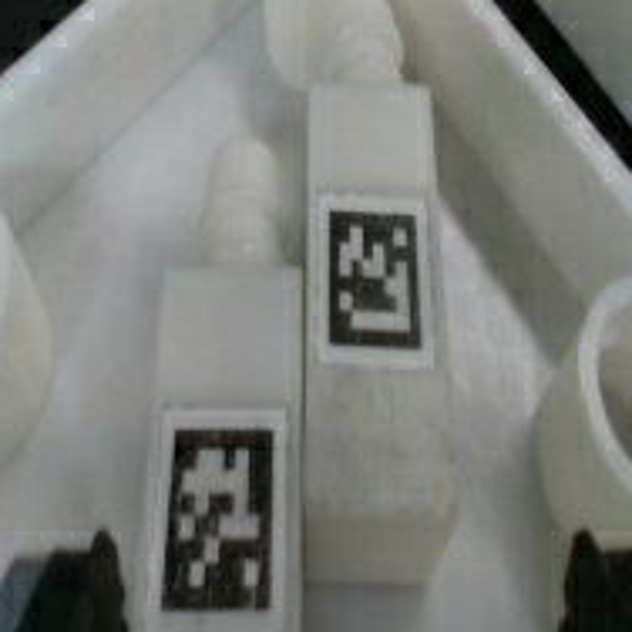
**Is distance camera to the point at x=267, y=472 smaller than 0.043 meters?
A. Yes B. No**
B

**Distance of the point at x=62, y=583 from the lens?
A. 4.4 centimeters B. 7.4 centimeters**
B

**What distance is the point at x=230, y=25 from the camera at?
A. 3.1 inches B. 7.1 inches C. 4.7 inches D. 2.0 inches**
B

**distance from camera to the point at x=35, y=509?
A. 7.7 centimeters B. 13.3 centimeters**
B

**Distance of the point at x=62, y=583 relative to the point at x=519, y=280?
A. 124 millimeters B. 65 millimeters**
A

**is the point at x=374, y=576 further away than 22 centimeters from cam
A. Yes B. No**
B

